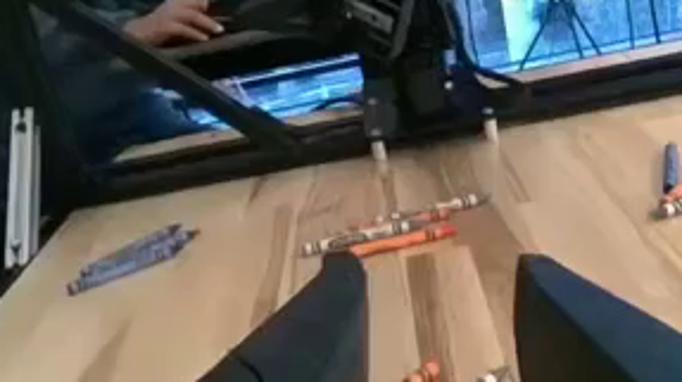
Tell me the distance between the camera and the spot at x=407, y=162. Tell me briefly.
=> Approximately 69.4 cm.
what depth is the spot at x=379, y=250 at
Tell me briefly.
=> Around 54.7 cm.
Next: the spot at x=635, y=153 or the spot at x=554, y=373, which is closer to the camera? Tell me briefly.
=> Going with the spot at x=554, y=373.
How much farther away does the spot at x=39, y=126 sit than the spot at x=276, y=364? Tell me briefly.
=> The spot at x=39, y=126 sits 66.9 cm further back.
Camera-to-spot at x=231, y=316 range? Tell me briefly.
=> Its depth is about 50.9 cm.
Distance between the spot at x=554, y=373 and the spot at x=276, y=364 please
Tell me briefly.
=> It's about 3.4 cm.
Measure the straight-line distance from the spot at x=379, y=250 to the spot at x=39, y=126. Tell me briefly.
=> Around 38.2 cm, point to point.
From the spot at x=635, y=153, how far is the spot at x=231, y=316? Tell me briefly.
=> About 34.5 cm apart.
